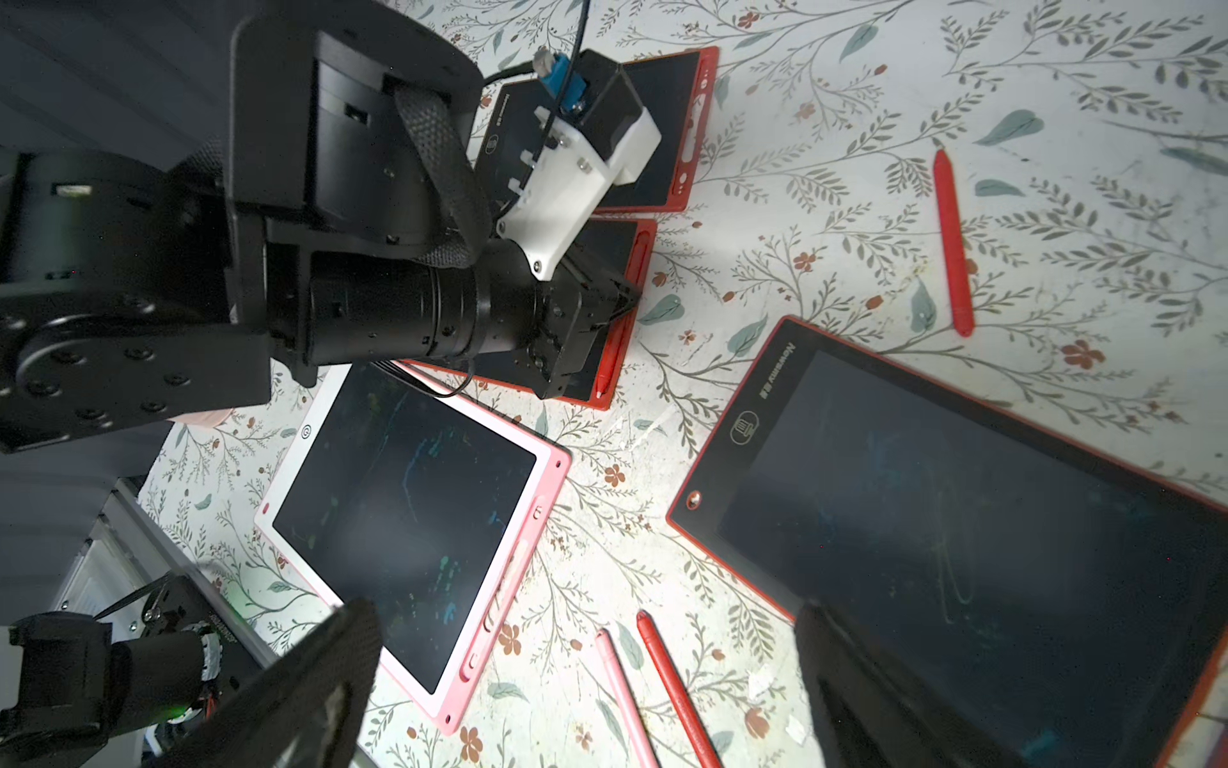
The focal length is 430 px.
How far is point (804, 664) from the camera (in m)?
0.094
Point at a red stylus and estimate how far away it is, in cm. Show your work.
Pixel: (944, 180)
Edges: (940, 149), (965, 336)
Size in the image = sqrt((965 - 940)**2 + (336 - 149)**2) = 189 px
Actual size ~ 11.5 cm
Depth = focal length * actual size / size in the image = 430 * 11.5 / 189 = 26.2 cm
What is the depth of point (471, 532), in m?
0.314
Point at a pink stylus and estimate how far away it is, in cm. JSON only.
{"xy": [616, 676], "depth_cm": 25.2}
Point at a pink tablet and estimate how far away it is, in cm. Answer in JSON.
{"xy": [411, 494], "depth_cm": 34.4}
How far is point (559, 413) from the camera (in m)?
0.319
